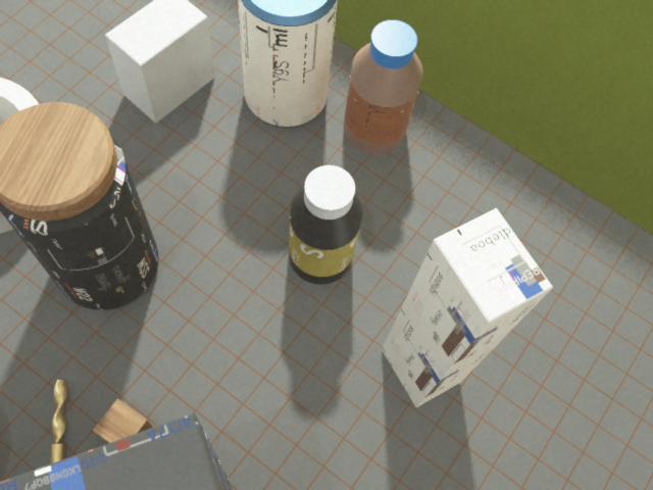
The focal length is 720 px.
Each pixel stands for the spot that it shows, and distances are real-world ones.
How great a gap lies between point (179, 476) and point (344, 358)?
250 millimetres

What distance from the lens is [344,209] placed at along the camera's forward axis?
16.85 inches

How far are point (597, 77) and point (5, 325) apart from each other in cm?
56.6

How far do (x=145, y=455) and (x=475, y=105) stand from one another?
676 mm

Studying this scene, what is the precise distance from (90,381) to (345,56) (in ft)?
1.061

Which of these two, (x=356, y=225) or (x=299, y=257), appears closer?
(x=356, y=225)

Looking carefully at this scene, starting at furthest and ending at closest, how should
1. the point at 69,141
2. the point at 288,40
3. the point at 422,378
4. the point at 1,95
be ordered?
the point at 1,95
the point at 288,40
the point at 422,378
the point at 69,141

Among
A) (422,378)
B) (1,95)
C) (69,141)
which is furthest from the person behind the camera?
(1,95)

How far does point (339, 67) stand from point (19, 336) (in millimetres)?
318

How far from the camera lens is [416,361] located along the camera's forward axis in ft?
1.417

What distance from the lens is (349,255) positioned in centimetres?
48.3

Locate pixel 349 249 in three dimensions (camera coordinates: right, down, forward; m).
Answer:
(0.015, 0.003, 0.471)

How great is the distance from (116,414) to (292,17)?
0.270 m

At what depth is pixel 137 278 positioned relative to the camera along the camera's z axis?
46.8 cm

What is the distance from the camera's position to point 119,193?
387 millimetres

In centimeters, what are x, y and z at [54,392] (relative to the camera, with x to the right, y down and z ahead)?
(-17.5, 9.5, 46.1)

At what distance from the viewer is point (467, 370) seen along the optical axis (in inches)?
17.31

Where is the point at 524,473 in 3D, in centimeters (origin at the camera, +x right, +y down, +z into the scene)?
(12.8, 14.8, 46.4)

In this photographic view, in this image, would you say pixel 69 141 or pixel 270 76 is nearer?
pixel 69 141

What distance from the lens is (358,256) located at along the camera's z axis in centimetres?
52.0

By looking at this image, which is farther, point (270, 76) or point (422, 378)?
point (270, 76)

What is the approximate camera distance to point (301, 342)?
491 millimetres

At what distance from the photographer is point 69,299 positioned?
0.485 metres
